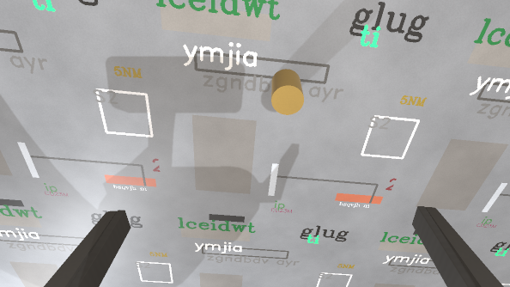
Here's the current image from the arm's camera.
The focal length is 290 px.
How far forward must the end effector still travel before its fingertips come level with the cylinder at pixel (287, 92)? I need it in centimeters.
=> roughly 9.4 cm
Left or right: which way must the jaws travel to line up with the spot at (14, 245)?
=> left
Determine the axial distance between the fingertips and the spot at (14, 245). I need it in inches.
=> roughly 5.3 in
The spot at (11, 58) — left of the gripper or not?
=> yes
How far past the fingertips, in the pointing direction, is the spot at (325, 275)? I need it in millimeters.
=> roughly 136 mm
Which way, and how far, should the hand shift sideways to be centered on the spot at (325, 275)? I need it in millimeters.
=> right: 60 mm
